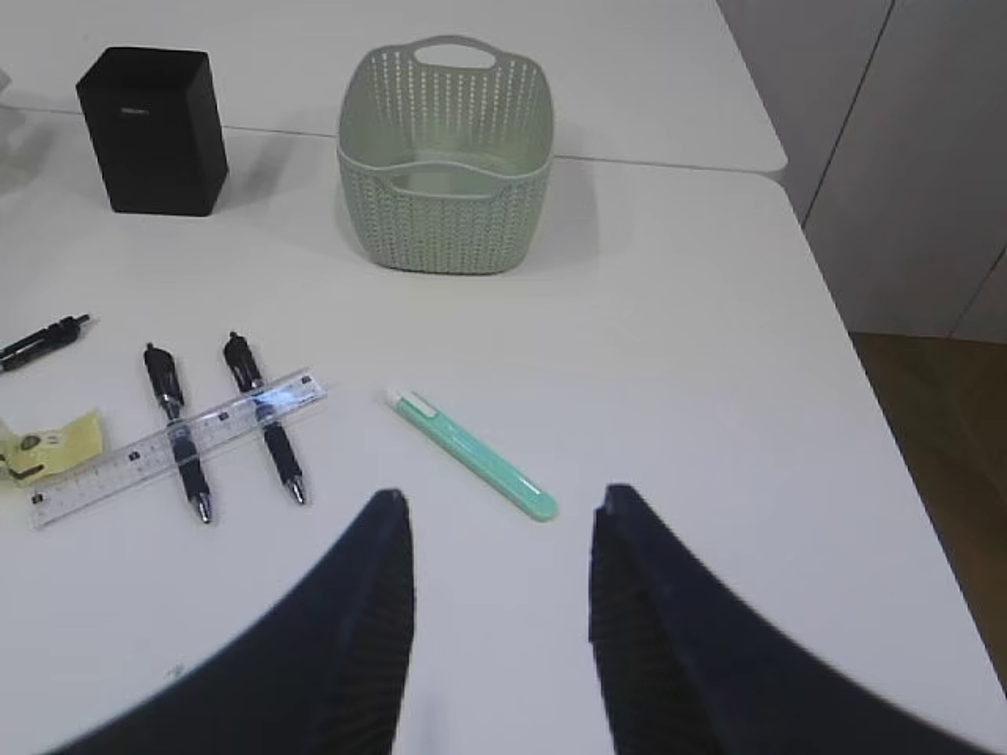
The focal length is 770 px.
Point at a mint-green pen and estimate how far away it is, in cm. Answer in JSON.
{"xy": [414, 408], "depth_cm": 46.4}
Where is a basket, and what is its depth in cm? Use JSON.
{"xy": [446, 148], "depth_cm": 70.7}
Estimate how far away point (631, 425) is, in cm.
48.1
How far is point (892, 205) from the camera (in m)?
1.463
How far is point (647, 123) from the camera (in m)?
0.778
